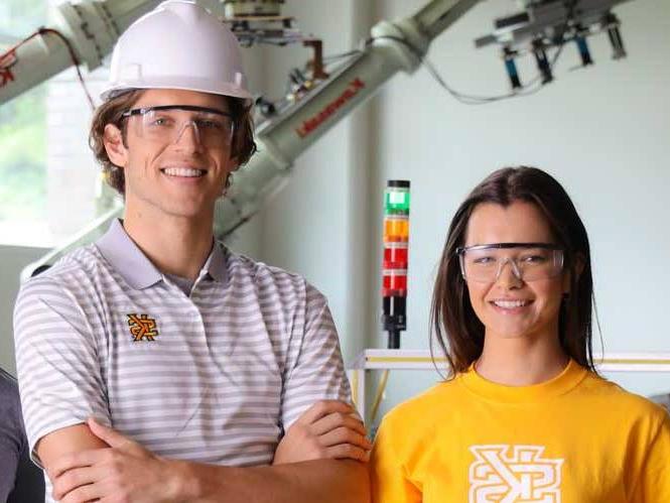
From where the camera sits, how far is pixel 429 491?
6.03ft

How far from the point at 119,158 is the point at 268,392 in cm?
43

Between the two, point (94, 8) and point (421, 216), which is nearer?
point (94, 8)

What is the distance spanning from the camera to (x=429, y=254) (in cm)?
778

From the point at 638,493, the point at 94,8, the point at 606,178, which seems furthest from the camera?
the point at 606,178

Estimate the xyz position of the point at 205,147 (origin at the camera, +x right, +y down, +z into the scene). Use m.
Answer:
(-0.19, -0.15, 1.91)

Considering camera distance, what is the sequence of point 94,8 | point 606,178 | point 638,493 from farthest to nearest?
point 606,178 → point 94,8 → point 638,493

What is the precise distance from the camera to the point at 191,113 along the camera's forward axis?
1921 mm

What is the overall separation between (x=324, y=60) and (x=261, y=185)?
4.51ft

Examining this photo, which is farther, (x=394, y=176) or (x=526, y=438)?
(x=394, y=176)

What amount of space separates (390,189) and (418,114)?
342cm

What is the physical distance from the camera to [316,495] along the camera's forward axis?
5.96 ft

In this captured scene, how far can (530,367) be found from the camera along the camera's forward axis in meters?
1.90

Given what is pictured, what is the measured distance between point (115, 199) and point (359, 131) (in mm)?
2969

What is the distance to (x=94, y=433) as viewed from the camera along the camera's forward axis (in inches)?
68.6

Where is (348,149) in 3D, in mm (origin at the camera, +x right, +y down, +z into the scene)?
(79, -612, 7871)

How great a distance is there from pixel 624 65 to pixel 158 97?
573 cm

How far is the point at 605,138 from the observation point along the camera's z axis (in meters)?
7.34

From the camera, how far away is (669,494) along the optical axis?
1.77m

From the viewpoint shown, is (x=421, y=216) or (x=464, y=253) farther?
(x=421, y=216)

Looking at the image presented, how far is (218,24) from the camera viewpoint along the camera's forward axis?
205cm

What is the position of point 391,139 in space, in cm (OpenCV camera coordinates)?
(34, -68, 797)

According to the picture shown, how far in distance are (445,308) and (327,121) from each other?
10.1ft
